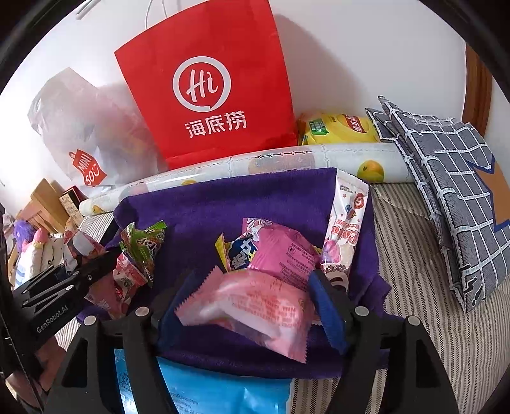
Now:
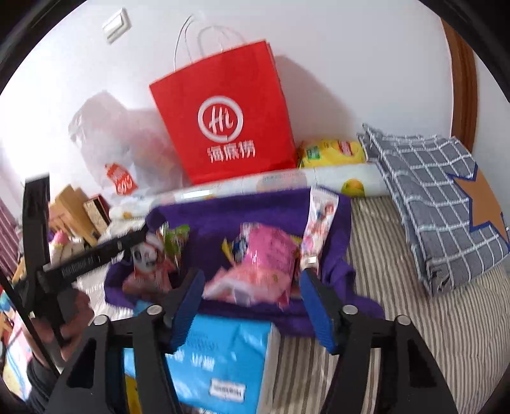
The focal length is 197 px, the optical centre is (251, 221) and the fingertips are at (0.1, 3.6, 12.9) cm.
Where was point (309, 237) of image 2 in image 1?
[334, 241]
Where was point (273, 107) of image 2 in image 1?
[271, 67]
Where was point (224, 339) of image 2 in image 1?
[222, 407]
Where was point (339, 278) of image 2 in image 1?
[377, 303]
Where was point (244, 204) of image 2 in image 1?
[232, 191]
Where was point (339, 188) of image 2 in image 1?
[356, 171]
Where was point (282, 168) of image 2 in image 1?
[281, 145]
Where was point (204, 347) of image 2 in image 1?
out of view
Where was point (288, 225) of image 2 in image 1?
[294, 219]
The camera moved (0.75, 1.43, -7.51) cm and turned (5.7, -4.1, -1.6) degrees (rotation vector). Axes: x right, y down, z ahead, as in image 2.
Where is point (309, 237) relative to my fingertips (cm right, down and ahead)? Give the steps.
Match in image 1: (334, 241)
Lens distortion: small
With the camera's turn undone = (334, 241) rotated by (-5.7, 4.1, 1.6) degrees = (352, 265)
Parallax in x = 352 - 309 = 43 px
Pixels from centre = 352 - 251 = 101 px
Depth = (focal length * move right - pixels from centre * move ahead) / parallax = (197 * 0.75 - 101 * (-7.51)) / 43 = (147.75 - (-758.51)) / 43 = 906.26 / 43 = 21.1 cm
Right of the camera ~ 6.4 cm
Down from the camera ~ 1.8 cm
From the fingertips = (right, down, depth) - fingertips = (6.4, 1.8, 21.1) - (0.1, 3.6, 12.9) = (6.3, -1.8, 8.2) cm
Between the fingers? no
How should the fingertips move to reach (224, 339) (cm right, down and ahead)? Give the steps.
Match in image 1: (222, 407)
Lens distortion: too large to triangulate
Depth ~ 13.4 cm
Right of the camera ~ -2.2 cm
Down from the camera ~ 9.3 cm
From the fingertips = (right, down, depth) - fingertips = (-2.2, 9.3, 13.4) - (0.1, 3.6, 12.9) = (-2.3, 5.7, 0.5) cm
Between the fingers? no
